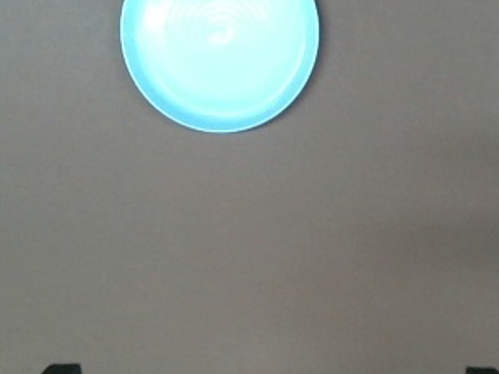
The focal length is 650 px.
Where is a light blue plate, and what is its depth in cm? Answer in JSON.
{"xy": [221, 19], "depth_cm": 60.8}
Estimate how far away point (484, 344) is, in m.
0.654
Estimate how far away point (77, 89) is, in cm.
62.9
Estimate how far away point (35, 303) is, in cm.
66.5
